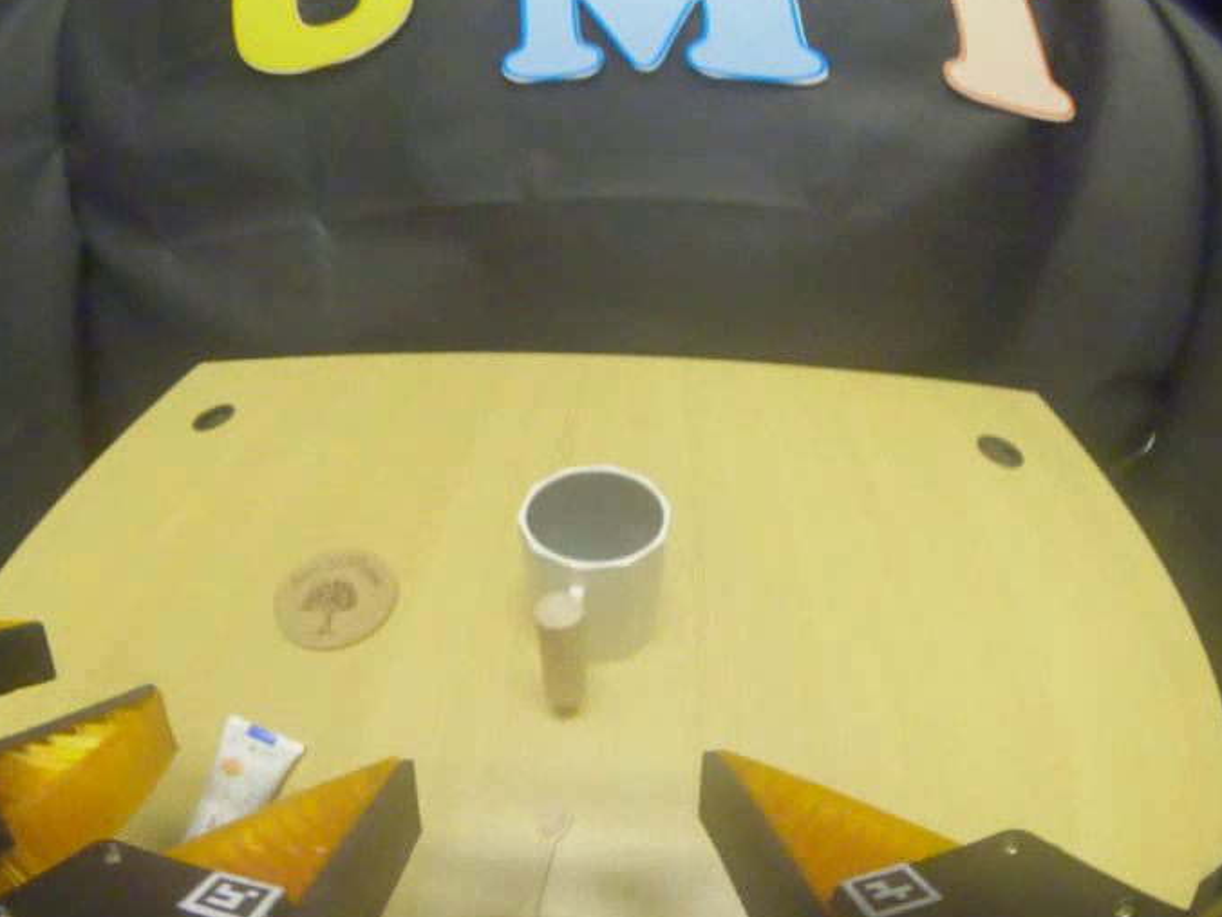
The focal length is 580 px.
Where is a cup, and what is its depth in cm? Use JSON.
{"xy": [599, 514], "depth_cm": 34.7}
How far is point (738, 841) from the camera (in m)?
0.114
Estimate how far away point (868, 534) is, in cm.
40.5
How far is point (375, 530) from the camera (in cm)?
43.0
